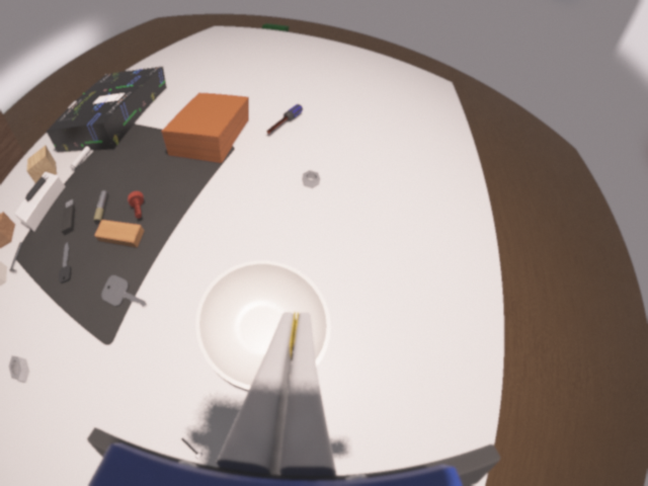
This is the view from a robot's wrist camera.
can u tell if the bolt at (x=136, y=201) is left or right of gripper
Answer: Compared with the jaws, the bolt at (x=136, y=201) is off to the left.
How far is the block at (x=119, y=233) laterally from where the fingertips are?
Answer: I need to move sideways to line up with the block at (x=119, y=233), and the move is 19.5 centimetres to the left.
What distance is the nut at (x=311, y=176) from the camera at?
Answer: The z-distance from the camera to the nut at (x=311, y=176) is 30.9 centimetres.
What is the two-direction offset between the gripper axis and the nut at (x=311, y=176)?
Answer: Relative to where the gripper currently aims, the nut at (x=311, y=176) lies 0.4 centimetres to the right and 6.2 centimetres up.
